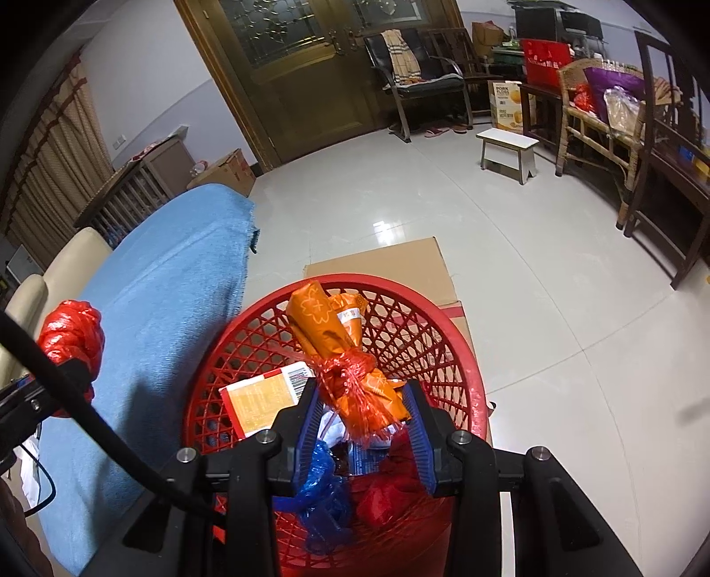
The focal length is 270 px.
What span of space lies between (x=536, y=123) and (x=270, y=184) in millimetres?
2128

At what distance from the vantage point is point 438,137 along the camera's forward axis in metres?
1.70

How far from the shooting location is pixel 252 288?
4.100 ft

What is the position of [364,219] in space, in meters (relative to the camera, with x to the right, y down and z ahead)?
(0.028, -0.453, 1.288)

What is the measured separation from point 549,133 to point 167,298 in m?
2.03

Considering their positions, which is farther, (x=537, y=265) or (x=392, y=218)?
(x=392, y=218)

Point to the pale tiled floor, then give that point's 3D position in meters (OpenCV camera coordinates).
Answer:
(555,266), at (0.727, -0.168, 0.811)

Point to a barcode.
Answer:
(299, 381)

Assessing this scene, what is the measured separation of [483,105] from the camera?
1.73 m

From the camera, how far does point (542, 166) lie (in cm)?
118.2

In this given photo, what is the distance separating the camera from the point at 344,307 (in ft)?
0.44

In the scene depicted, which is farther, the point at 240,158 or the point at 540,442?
the point at 240,158

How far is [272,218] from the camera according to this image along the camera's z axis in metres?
1.62

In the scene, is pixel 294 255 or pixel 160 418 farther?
pixel 294 255

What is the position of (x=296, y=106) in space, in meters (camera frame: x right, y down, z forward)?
(-0.562, -1.831, 1.876)

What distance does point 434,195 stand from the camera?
4.117 ft

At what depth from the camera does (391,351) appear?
0.892ft

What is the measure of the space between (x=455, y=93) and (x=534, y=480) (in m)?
2.62

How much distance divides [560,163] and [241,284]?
1676mm
